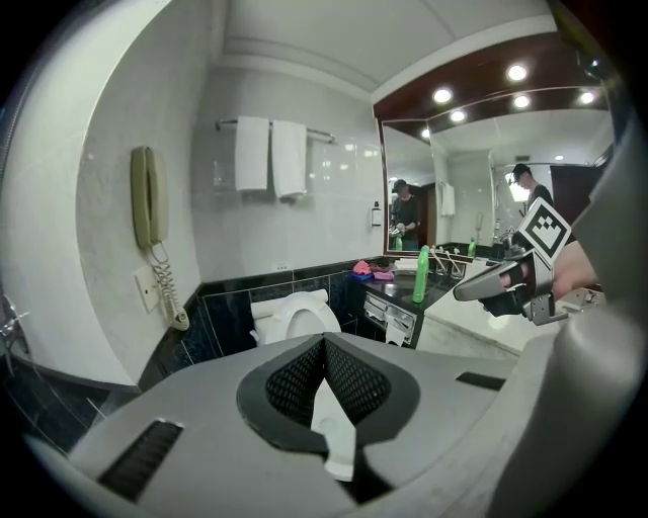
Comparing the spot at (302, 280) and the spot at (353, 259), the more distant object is the spot at (353, 259).
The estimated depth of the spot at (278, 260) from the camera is 771mm.
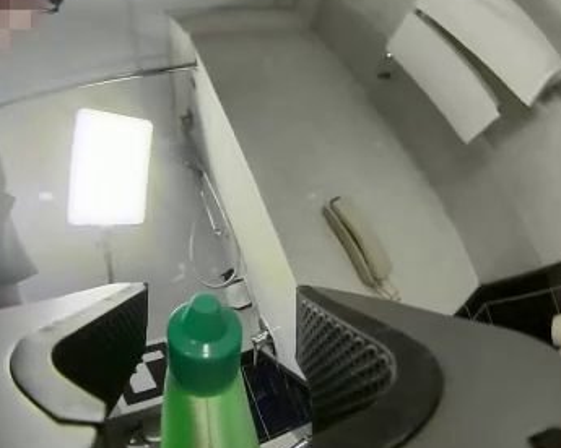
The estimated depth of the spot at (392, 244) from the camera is 682mm.
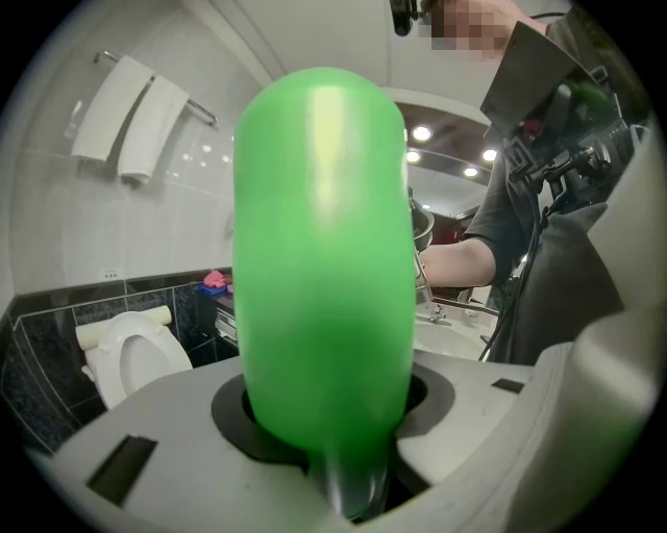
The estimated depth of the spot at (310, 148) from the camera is 43mm.
